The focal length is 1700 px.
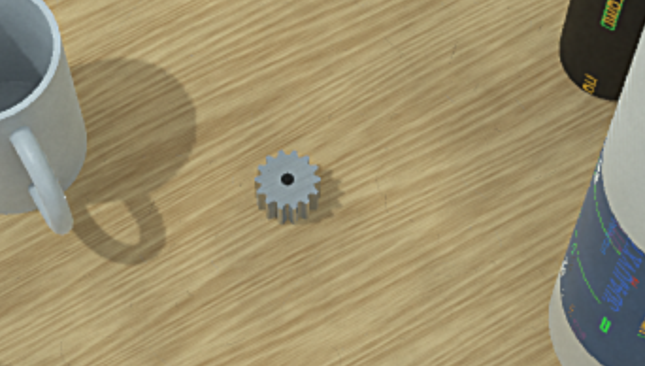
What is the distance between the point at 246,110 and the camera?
0.807m

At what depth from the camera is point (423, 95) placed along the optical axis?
2.658ft

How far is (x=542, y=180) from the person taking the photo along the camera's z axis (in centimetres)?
79.2

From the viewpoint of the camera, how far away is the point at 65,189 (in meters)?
0.787

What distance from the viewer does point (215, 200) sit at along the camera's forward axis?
78.7 centimetres

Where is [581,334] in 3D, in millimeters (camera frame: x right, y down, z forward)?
(107, 63, 709)

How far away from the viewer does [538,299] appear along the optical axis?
2.515 feet

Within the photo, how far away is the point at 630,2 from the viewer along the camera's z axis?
72.7 cm

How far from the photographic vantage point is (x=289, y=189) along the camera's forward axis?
2.522 ft

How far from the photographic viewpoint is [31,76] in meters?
0.802
